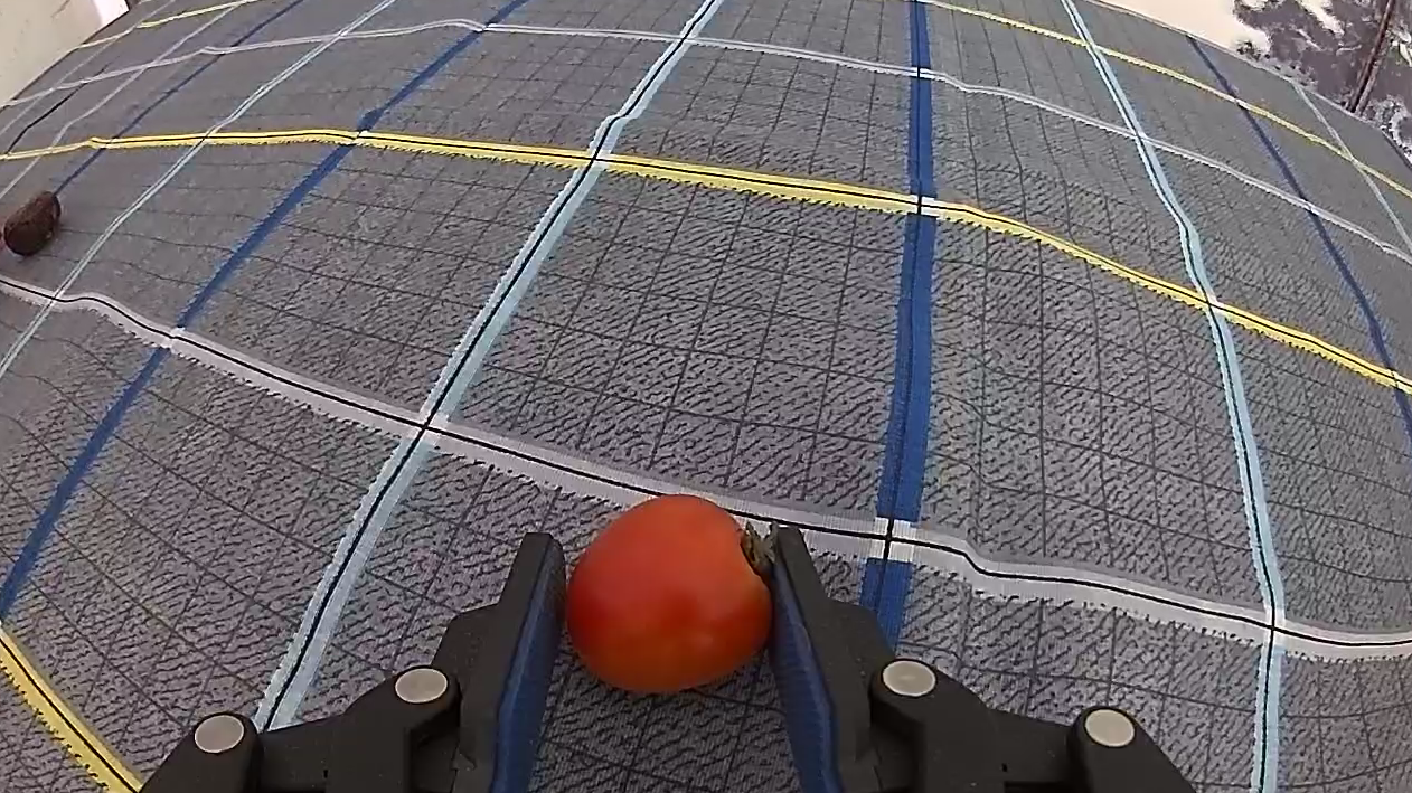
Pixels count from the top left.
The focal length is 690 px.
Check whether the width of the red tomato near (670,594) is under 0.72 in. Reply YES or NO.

NO.

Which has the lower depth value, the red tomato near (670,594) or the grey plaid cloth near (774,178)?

red tomato

